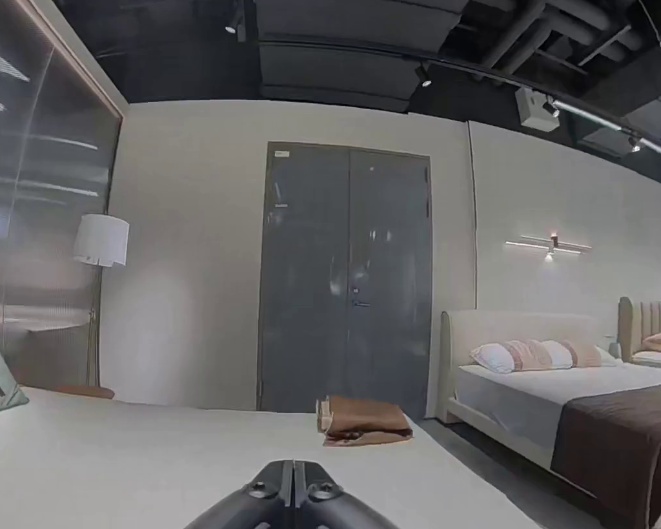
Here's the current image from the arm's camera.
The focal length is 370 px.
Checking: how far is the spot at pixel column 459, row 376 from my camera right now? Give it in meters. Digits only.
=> 2.71
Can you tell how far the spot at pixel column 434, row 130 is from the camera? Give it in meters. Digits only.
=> 3.29
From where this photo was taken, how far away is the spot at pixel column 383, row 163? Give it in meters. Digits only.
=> 3.18
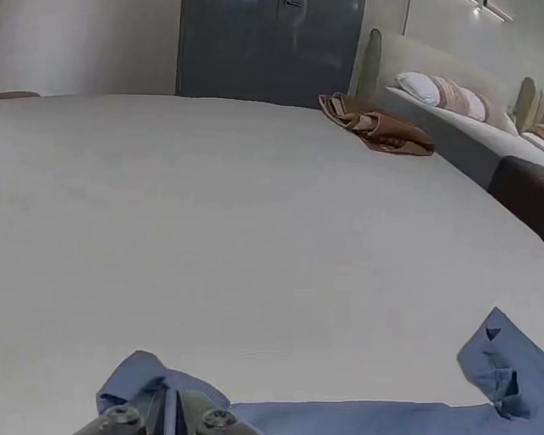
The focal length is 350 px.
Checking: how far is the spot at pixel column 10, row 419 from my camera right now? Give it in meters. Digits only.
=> 0.17
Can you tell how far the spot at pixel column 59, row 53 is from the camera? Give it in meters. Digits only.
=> 1.96
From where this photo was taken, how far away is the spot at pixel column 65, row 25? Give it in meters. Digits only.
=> 1.89
